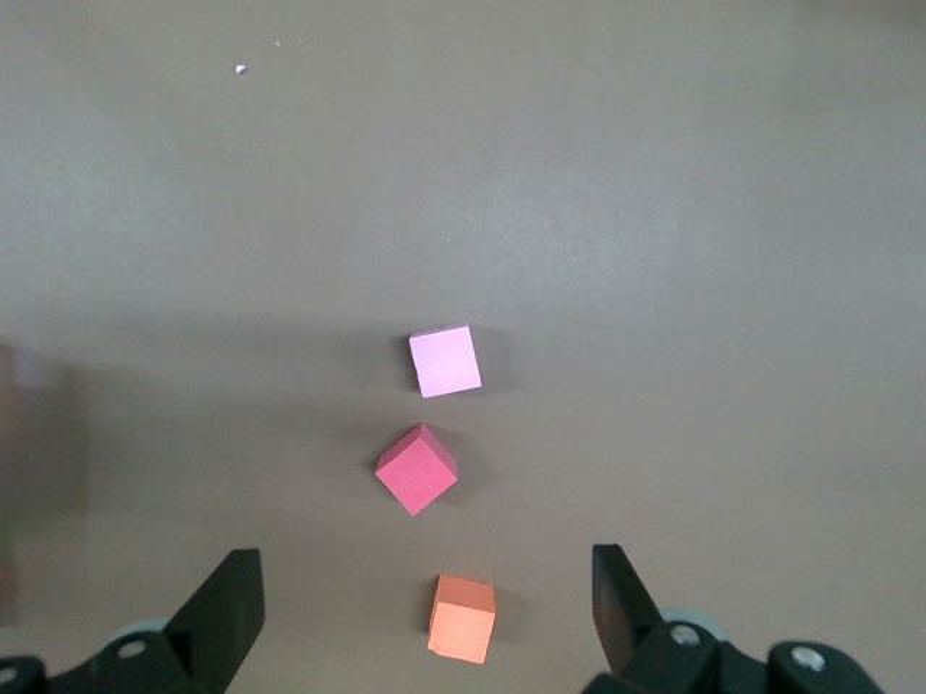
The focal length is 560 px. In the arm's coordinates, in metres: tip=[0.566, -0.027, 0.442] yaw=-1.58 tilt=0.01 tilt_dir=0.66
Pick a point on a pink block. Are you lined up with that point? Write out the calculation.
Pink block: pixel (442, 353)
Going straight down, the gripper lands at: (453, 366)
Error right in the picture ~ -0.011 m
Error up in the picture ~ 0.013 m
Picture right, in the arm's axes = (cos(yaw), sin(yaw)) = (cos(-1.58), sin(-1.58)) = (-0.009, -1.000)
Picture up, in the arm's axes = (-sin(yaw), cos(yaw)) = (1.000, -0.009)
Move = error right * picture right + error up * picture up = -0.011 * (-0.009, -1.000) + 0.013 * (1.000, -0.009) = (0.013, 0.011) m
Goal = tip + move = (0.566, -0.027) + (0.013, 0.011) = (0.579, -0.016) m
Length of the move = sqrt(0.013**2 + 0.011**2) = 0.017 m
Lined up (within 0.02 m)? 0.017 < 0.02, so yes
